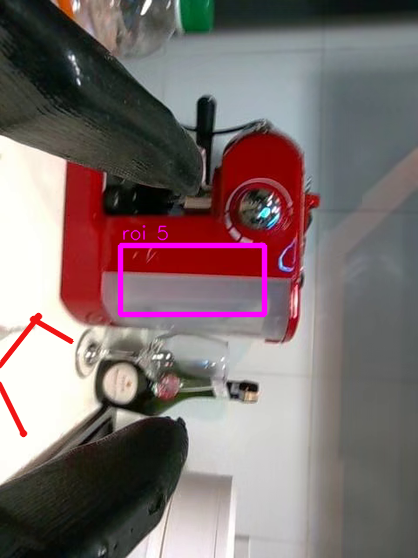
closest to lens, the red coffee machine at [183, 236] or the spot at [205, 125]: red coffee machine at [183, 236]
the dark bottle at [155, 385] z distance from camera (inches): 19.4
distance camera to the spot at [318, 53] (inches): 23.7
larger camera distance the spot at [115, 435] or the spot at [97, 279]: spot at [97, 279]
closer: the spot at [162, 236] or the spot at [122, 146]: spot at [122, 146]
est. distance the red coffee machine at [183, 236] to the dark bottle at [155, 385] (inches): 9.0
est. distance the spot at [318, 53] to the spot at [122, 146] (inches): 26.6
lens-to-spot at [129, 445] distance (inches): 3.4
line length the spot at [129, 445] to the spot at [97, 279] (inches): 13.1
